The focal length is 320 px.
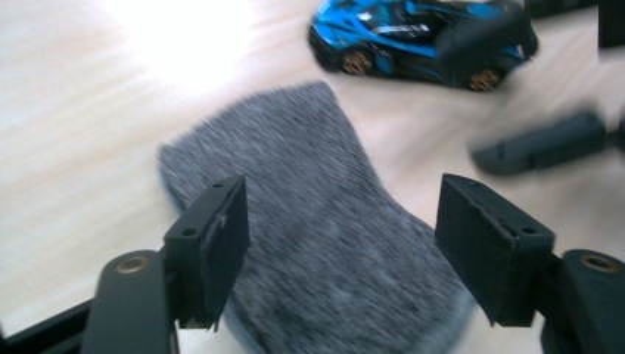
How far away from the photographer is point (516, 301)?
0.06m

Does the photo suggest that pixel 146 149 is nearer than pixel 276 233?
No

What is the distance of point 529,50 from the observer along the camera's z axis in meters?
0.19

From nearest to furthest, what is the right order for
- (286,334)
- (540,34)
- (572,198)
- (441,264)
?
(286,334) → (441,264) → (572,198) → (540,34)

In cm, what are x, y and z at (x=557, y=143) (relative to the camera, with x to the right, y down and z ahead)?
(8.1, -1.1, 10.5)

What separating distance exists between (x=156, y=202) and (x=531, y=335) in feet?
0.63

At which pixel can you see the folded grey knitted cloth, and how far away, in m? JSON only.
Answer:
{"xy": [325, 221], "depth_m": 0.133}

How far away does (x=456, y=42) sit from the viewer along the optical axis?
0.494ft

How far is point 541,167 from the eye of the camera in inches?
4.53

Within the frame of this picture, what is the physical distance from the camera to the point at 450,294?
12.8cm

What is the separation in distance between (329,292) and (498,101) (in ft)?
0.63

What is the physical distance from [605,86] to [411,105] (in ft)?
0.55

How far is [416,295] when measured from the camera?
4.90 inches

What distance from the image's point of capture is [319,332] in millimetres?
111

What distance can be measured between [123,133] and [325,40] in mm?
134

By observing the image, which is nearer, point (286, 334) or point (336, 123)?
point (286, 334)

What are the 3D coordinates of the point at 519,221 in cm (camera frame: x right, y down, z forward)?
(4.2, 0.9, 6.4)

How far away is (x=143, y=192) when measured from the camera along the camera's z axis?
0.16 meters
